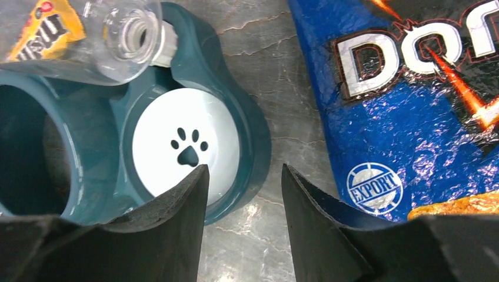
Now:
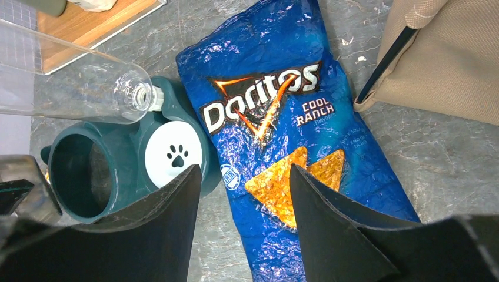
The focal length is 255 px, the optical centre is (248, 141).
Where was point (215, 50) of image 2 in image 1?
out of view
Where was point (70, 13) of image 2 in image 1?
out of view
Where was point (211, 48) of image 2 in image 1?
out of view
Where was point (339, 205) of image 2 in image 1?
on the gripper
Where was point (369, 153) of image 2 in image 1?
out of view
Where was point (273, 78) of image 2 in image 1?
out of view
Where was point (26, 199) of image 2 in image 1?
out of view
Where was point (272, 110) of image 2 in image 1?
out of view
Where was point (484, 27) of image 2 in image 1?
out of view
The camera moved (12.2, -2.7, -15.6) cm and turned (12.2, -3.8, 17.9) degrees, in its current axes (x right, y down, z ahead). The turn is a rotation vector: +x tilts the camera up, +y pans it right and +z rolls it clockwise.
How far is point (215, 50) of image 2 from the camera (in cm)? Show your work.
Match in image 1: out of view, so can't triangulate
Estimated depth ≈ 29.9 cm
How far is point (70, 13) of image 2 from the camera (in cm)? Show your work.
Match in image 1: out of view, so can't triangulate
Estimated depth ≈ 44.0 cm
